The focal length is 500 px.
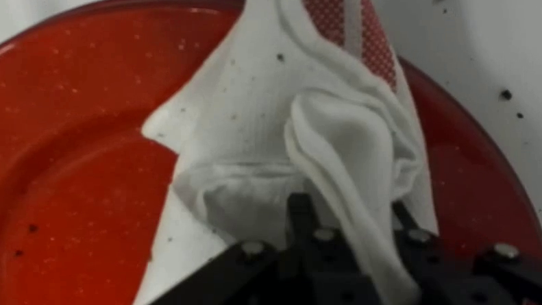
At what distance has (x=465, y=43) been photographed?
17.9 cm

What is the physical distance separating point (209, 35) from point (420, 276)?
0.313 ft

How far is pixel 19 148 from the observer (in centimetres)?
18.3

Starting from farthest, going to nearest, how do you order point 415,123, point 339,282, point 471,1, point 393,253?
point 471,1 → point 415,123 → point 393,253 → point 339,282

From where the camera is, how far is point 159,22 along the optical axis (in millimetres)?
158

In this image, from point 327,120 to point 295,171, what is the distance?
0.02 m

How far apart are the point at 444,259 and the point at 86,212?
14.1 centimetres

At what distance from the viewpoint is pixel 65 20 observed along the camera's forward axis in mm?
160

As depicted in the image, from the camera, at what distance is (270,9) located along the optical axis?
14.4cm

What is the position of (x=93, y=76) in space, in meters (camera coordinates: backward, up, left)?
(-0.169, 0.026, 0.060)

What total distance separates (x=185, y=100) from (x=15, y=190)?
88mm

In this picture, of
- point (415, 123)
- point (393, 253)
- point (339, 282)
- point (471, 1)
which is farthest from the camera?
point (471, 1)

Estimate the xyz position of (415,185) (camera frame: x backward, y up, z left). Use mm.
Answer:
(-155, -10, -44)

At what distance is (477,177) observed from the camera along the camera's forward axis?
0.17 metres

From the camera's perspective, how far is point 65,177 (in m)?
0.20

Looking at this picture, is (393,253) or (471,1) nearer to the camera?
(393,253)

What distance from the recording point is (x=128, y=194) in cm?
19.6

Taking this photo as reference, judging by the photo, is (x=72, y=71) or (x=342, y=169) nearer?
(x=342, y=169)

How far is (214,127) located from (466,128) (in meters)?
0.08

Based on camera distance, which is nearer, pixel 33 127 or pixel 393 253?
pixel 393 253

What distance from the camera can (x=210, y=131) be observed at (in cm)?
15.1

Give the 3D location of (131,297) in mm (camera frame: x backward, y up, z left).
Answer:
(-210, -61, 59)

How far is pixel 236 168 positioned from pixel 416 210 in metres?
0.06
